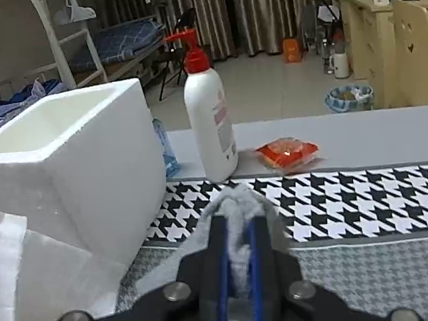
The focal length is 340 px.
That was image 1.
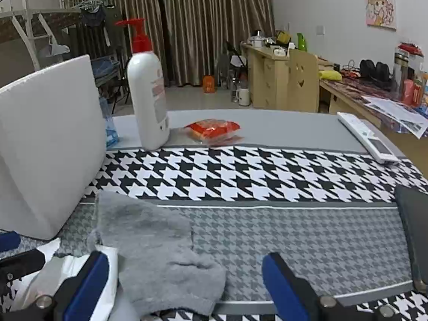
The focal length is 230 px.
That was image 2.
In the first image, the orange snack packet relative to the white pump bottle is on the right.
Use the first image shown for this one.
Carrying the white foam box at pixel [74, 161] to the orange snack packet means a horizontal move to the right in the frame.
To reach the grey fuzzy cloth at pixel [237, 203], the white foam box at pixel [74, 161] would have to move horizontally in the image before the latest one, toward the right.
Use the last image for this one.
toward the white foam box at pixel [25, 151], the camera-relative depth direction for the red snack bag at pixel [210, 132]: closer
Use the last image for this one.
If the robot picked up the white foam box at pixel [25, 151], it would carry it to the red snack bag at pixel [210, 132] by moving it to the right in the frame.
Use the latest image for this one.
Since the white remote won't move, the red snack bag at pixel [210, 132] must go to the right in the image to meet it.
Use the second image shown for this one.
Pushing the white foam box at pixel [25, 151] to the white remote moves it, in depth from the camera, farther
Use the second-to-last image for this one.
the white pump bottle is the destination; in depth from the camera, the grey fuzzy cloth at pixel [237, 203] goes farther
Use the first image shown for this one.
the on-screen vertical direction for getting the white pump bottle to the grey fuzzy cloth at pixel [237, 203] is down
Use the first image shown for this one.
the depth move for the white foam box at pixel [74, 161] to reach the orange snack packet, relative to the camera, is farther
